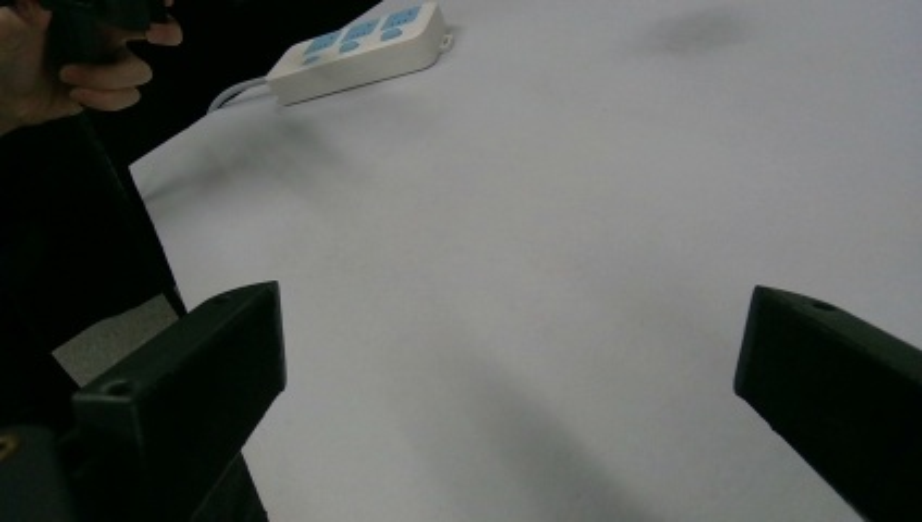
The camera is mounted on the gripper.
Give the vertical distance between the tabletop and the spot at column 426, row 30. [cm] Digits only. 2.4
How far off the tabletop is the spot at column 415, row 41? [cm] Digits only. 2.3
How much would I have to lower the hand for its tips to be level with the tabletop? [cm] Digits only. 7.3
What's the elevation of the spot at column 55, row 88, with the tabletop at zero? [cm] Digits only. 10.9
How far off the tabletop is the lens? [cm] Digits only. 15.9
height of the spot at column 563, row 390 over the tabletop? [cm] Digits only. 0.0
